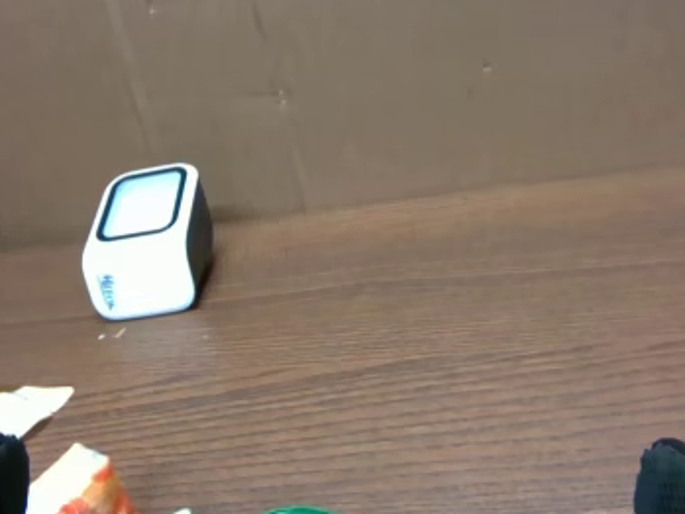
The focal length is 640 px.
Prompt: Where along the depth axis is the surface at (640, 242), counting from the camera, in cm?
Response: 46.9 centimeters

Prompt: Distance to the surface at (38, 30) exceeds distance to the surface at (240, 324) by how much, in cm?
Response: 12.6 centimeters

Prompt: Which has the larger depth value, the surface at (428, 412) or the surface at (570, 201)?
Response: The surface at (570, 201)

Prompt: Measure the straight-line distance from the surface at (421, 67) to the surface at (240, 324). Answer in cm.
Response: 27.9 centimeters

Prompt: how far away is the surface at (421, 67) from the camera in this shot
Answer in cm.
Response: 56.7 centimeters

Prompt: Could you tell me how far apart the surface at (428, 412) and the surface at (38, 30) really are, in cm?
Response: 52.6 centimeters

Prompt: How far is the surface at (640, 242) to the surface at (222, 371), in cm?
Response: 31.5 centimeters

